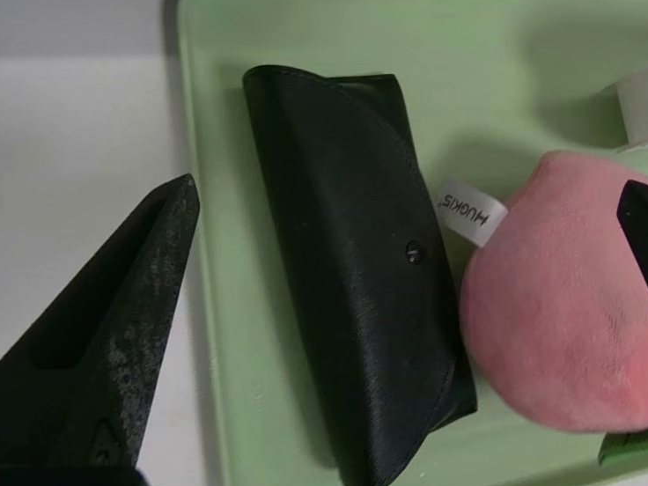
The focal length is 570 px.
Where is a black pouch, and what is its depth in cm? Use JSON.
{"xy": [355, 269], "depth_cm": 22.3}
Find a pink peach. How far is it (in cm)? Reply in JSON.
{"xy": [566, 322], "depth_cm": 20.3}
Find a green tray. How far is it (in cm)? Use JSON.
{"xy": [504, 25], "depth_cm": 29.6}
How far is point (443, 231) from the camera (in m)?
0.264
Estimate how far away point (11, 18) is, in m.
0.233
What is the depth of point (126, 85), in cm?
24.4
